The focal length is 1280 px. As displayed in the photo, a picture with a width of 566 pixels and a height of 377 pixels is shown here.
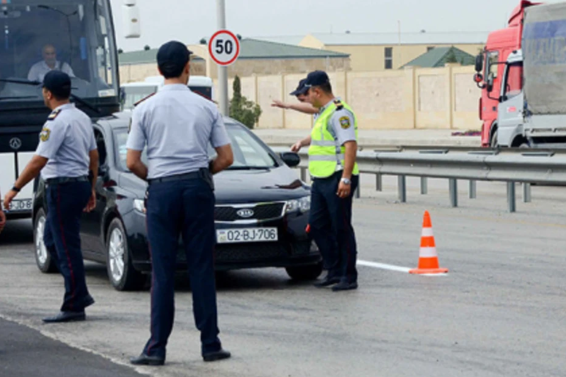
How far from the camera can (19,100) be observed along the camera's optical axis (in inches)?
598

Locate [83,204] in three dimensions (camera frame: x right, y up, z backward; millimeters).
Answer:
(-1477, -116, -9507)

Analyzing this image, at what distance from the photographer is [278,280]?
11.6 metres

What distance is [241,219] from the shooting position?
10679 mm

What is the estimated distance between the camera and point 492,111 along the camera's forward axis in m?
28.2

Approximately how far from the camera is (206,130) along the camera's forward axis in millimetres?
7557

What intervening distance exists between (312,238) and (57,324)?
2.54m

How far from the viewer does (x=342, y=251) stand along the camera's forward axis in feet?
35.2

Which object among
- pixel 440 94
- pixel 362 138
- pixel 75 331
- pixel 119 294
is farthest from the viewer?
pixel 440 94

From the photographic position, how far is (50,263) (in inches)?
480

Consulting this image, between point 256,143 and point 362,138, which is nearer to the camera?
point 256,143

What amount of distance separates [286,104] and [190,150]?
12.0 feet

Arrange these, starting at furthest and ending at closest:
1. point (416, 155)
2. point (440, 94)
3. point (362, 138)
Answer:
point (440, 94) > point (362, 138) > point (416, 155)

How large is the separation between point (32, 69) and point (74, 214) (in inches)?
246

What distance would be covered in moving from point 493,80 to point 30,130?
14.7m

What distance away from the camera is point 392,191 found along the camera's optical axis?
23208mm

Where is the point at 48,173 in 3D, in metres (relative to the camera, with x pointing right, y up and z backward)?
(-1.72, 0.11, -9.39)

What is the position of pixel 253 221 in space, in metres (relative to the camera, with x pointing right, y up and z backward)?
(-0.25, -0.28, -10.69)

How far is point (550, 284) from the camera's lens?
10728mm

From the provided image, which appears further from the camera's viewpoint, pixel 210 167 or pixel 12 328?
pixel 12 328

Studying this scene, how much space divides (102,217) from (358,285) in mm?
2328

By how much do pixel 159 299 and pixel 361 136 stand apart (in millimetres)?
51512

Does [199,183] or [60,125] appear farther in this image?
[60,125]
